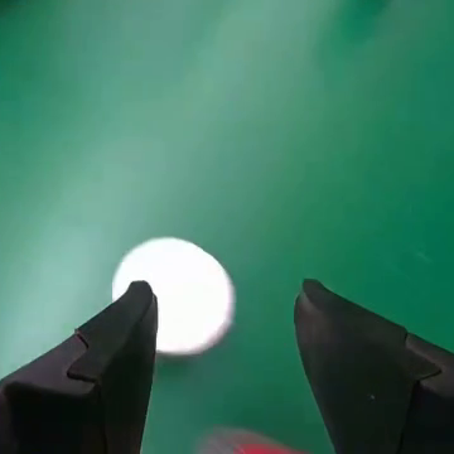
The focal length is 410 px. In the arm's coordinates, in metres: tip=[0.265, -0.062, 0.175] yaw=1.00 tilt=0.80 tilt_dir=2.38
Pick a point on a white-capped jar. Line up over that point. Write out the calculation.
White-capped jar: pixel (173, 296)
Where the gripper would land: (181, 341)
Gap right in the image ≈ -0.004 m
Gap up in the image ≈ 0.019 m
Image right, in the arm's axes = (cos(yaw), sin(yaw)) = (cos(1.00), sin(1.00)) = (0.540, 0.841)
Image up, in the arm's axes = (-sin(yaw), cos(yaw)) = (-0.841, 0.540)
Move = gap right × image right + gap up × image up = -0.004 × (0.540, 0.841) + 0.019 × (-0.841, 0.540) = (-0.018, 0.007) m
New position = tip + move = (0.265, -0.062) + (-0.018, 0.007) = (0.247, -0.055) m
Distance to move = √((-0.018)² + 0.007²) = 0.019 m
Lined up before the move (within 0.02 m)? 0.019 < 0.02, so yes
